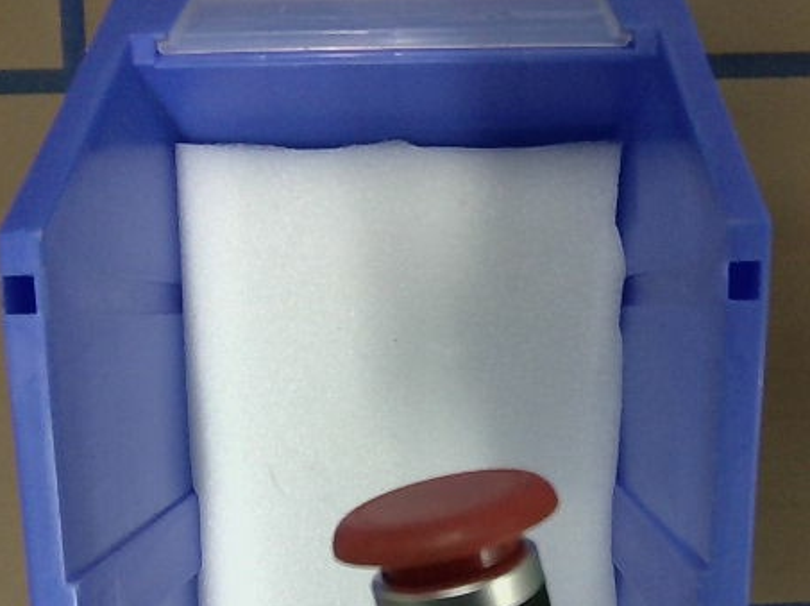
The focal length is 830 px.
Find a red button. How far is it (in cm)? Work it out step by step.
Location: (449, 530)
Edges: (336, 555), (554, 507)
Apparent size = sqrt((554 - 336)^2 + (555 - 507)^2) = 223 px
Real size ≈ 4.1 cm
Depth = focal length * real size / apparent size = 830 * 4.1 / 223 = 15.3 cm
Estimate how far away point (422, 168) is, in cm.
31.7
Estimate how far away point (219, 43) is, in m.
0.28
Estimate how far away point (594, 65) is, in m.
0.28
